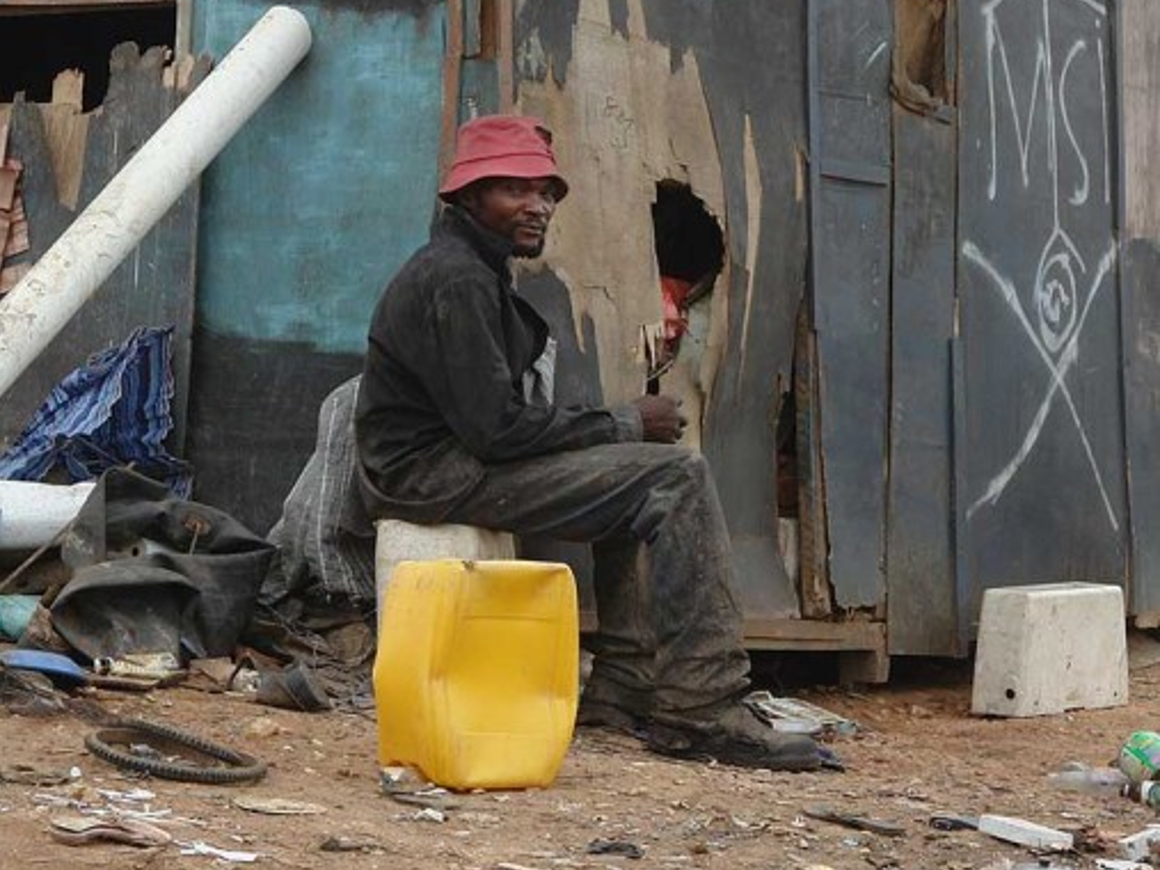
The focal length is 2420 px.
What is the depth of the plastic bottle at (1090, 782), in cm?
718.8
